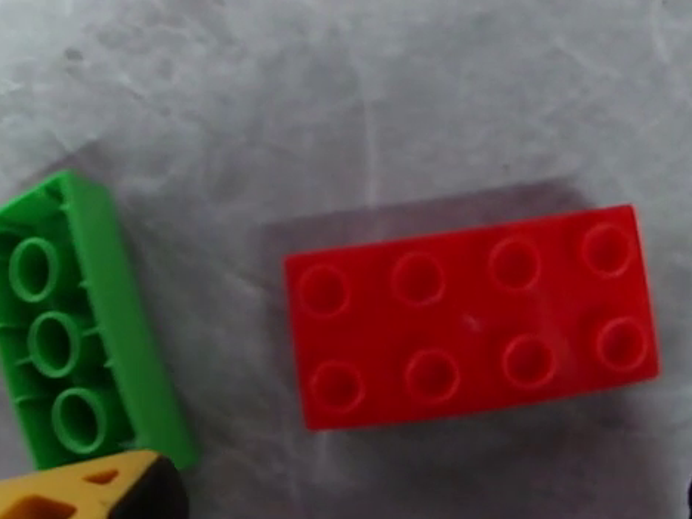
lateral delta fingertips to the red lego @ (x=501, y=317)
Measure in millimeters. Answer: The side-to-side move that centers the gripper on the red lego @ (x=501, y=317) is 8 millimetres right.
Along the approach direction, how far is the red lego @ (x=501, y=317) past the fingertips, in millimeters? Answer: To be level with the red lego @ (x=501, y=317), the gripper must still advance 23 millimetres.
